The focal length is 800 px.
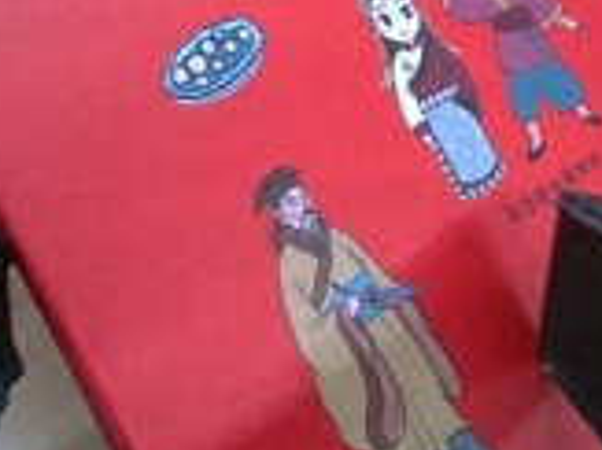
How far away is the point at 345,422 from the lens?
0.09 metres

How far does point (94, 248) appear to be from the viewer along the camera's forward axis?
7.8 cm

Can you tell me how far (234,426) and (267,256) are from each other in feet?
0.06

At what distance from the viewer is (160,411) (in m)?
0.08

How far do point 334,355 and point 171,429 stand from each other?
0.75 inches

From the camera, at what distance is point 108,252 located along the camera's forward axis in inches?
3.08

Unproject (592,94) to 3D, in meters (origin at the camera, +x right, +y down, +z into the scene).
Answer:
(0.036, -0.017, 0.107)

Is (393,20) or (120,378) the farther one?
(393,20)

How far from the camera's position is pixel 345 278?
88mm

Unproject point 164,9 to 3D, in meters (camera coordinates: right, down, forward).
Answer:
(-0.015, -0.023, 0.085)

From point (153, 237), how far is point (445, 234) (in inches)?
1.34

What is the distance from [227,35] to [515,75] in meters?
0.04

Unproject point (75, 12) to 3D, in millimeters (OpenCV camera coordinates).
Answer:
(-24, -22, 81)

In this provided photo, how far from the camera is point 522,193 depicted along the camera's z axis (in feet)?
0.33

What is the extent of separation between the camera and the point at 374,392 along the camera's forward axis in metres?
0.09

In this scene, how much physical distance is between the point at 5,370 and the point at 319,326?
0.119ft

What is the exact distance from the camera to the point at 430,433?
89 millimetres

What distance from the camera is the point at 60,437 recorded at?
15.2 centimetres

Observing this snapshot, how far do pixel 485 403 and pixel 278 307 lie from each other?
27 mm
